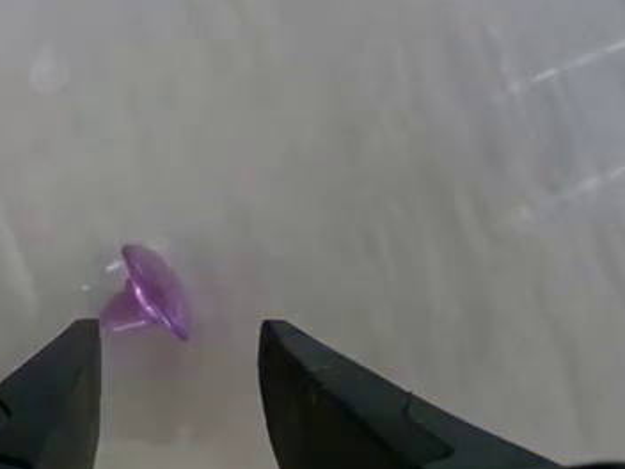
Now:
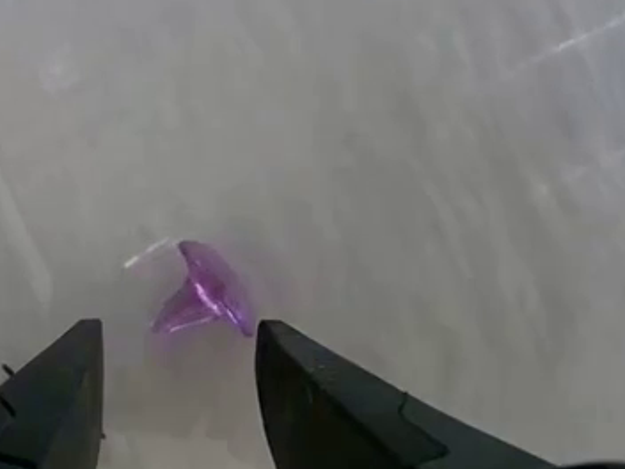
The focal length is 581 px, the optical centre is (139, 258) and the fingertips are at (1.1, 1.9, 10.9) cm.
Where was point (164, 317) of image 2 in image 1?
[106, 318]
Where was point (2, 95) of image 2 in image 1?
out of view
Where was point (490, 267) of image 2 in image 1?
[418, 285]
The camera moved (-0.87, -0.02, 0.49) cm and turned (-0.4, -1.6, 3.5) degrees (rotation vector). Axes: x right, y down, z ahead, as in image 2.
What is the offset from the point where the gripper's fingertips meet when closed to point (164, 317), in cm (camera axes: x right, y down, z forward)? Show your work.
Same point in image 1: (106, 318)
Lens distortion: small
With the camera's turn undone = (106, 318) rotated by (0.4, 1.6, -3.5) degrees = (126, 315)
Disparity in x = 126 - 164 = -38 px
Pixels from centre = 126 - 139 = -13 px
Depth = (focal length · move right - pixels from centre · move ahead) / disparity = (581 · (-0.87) - (-13) · 0.49) / (-38) = (-505.47 - (-6.37)) / (-38) = -499.1 / (-38) = 13.1 cm
Right of the camera = (x - centre x) · depth / focal length = (164 - 139) · 13.1 / 581 = 0.6 cm
Down from the camera = (y - centre y) · depth / focal length = (317 - 258) · 13.1 / 581 = 1.3 cm
From the fingertips = (right, down, depth) - fingertips = (0.6, 1.3, 13.1) - (1.1, 1.9, 10.9) = (-0.5, -0.6, 2.2) cm
If I closed now, would that point be between the fingertips? no
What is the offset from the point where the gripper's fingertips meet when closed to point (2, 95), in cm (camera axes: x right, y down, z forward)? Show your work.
Same point in image 1: out of view, so can't triangulate
Estimated depth ≈ 14.1 cm
Right of the camera = (x - centre x) · depth / focal length = (2 - 139) · 14.1 / 581 = -3.3 cm
Down from the camera = (y - centre y) · depth / focal length = (95 - 258) · 14.1 / 581 = -4.0 cm
From the fingertips = (right, down, depth) - fingertips = (-3.3, -4.0, 14.1) - (1.1, 1.9, 10.9) = (-4.4, -5.9, 3.2) cm
If I closed now, would that point be between the fingertips? no
